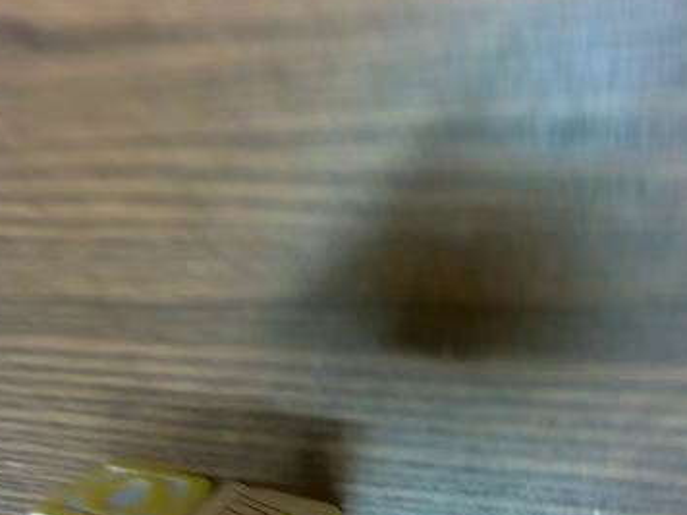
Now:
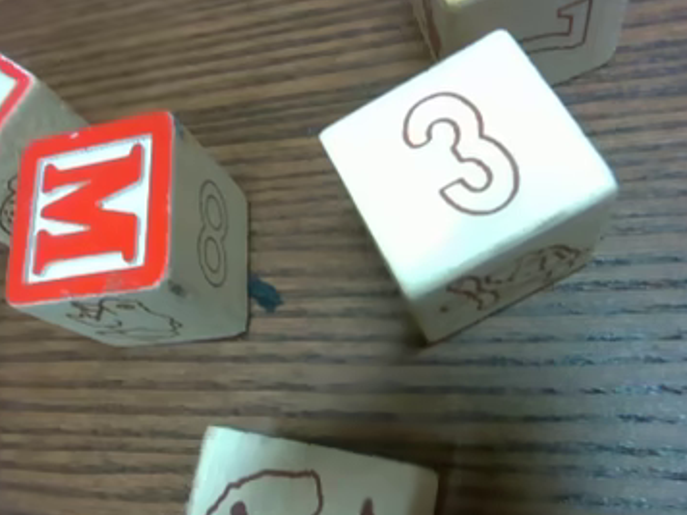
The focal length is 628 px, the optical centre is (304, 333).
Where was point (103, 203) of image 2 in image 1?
out of view
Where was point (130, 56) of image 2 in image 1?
out of view
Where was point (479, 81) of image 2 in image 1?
out of view
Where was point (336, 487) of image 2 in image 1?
out of view
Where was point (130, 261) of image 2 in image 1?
out of view
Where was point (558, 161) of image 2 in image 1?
out of view
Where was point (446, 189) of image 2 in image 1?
out of view
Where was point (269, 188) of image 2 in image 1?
out of view
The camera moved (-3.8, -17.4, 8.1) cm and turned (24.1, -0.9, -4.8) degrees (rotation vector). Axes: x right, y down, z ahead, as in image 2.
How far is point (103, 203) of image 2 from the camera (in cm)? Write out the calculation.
Same point in image 1: out of view, so can't triangulate
Depth ≈ 9.8 cm
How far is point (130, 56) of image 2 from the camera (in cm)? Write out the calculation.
Same point in image 1: out of view, so can't triangulate
Depth ≈ 14.6 cm
